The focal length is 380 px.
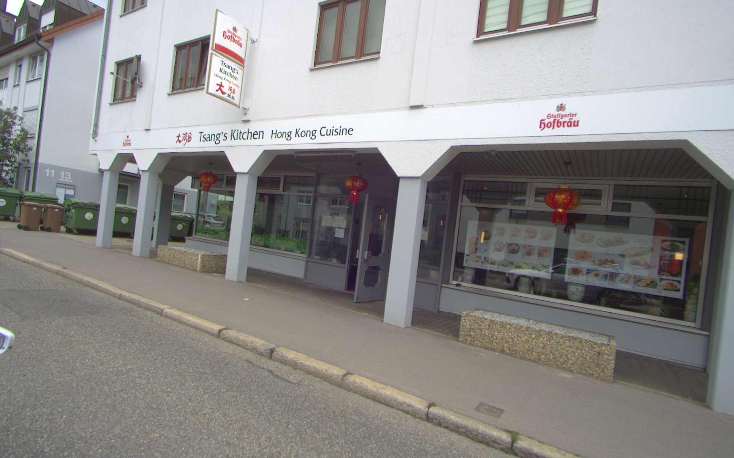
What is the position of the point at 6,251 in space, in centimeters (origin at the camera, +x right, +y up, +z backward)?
(-872, -28, -909)

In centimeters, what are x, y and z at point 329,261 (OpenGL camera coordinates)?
(-110, -61, -1071)

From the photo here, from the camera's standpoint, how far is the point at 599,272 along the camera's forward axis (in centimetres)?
712

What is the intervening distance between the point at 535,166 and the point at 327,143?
13.8 ft

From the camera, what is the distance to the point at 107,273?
7868 mm

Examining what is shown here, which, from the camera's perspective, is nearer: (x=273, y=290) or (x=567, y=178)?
(x=567, y=178)

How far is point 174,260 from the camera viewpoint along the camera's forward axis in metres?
9.96

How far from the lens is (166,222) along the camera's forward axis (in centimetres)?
1506

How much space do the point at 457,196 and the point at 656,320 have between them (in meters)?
4.27

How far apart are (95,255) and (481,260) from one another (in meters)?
10.0

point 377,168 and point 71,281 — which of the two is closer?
point 71,281

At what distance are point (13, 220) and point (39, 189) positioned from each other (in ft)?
6.21

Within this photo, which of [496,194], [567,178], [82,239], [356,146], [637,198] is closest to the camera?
[356,146]

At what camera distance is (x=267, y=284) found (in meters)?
8.96

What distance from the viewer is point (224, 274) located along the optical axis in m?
9.72

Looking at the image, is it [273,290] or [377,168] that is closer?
[273,290]

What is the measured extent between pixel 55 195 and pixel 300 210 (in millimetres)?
12001

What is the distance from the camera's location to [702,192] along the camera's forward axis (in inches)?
272

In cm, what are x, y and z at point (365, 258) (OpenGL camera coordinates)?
(-7, -42, -824)

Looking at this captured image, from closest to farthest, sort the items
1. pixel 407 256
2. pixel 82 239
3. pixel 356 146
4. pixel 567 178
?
pixel 407 256
pixel 356 146
pixel 567 178
pixel 82 239

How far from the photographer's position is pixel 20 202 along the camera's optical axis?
17385 mm

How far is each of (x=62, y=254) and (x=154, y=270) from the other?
2.71 m

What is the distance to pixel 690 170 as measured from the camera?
6.09 meters
